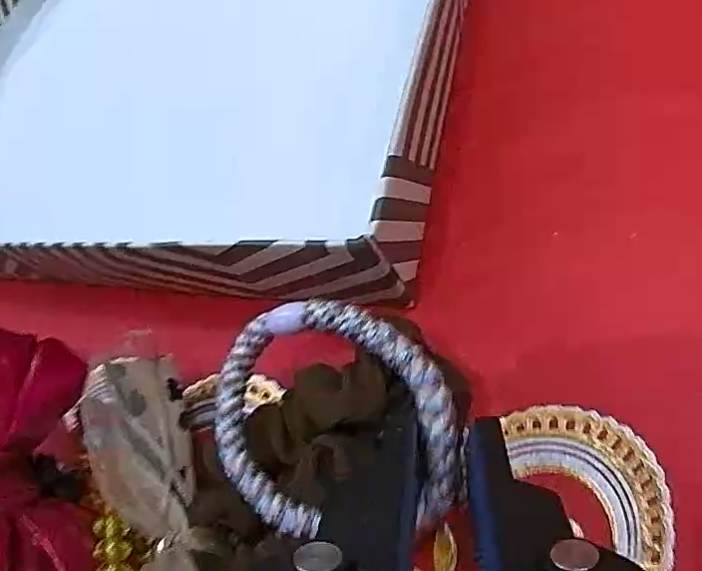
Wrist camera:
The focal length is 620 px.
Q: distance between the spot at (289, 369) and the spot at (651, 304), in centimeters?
approx. 9.8 cm
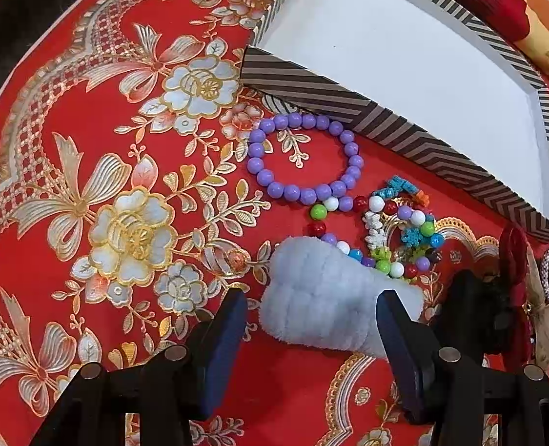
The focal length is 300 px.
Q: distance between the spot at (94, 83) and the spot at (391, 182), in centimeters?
approx. 20.9 cm
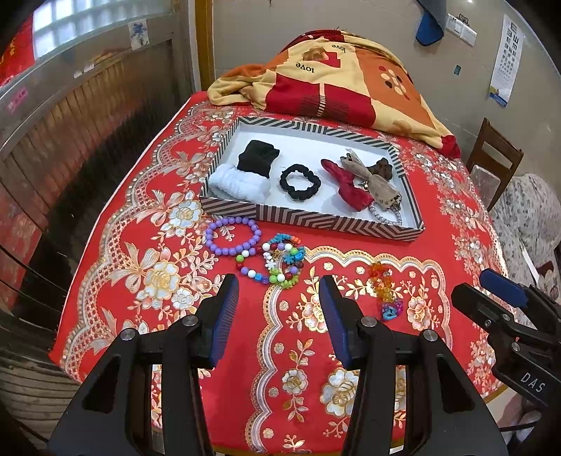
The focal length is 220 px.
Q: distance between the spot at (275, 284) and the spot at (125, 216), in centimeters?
approx. 25.6 cm
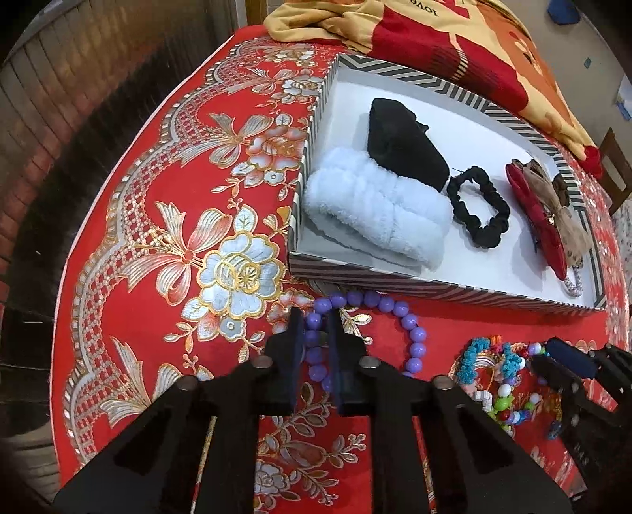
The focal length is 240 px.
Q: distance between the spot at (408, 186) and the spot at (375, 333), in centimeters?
approx. 8.2 cm
